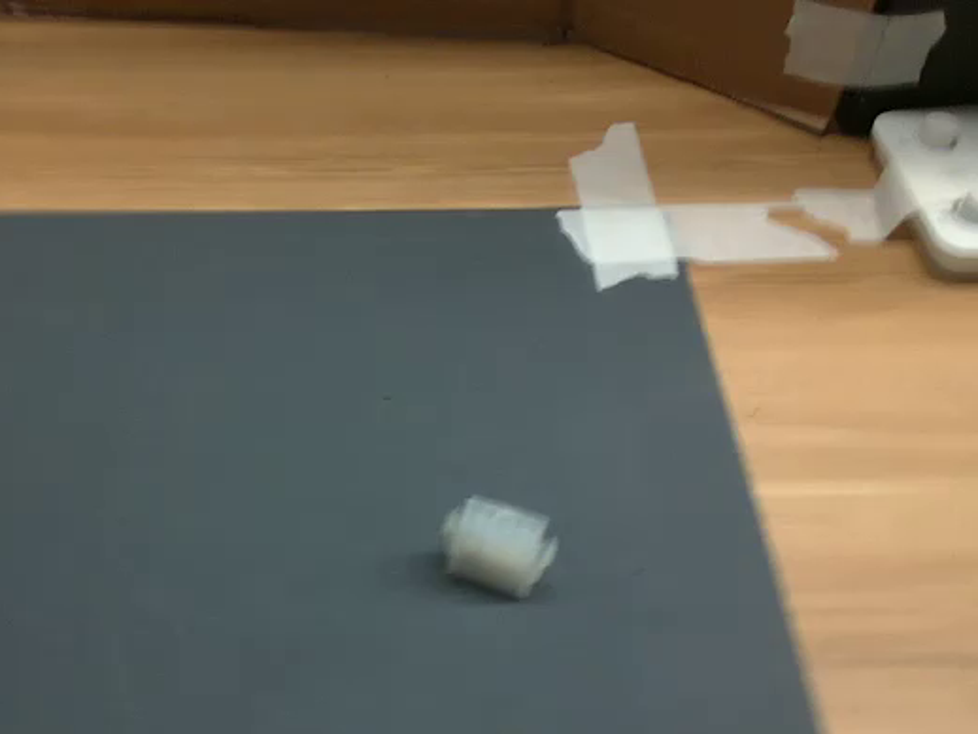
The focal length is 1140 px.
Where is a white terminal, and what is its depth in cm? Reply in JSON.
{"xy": [499, 548], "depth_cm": 31.5}
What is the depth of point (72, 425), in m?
0.365
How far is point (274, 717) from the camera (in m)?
0.302
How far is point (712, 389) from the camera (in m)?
0.382
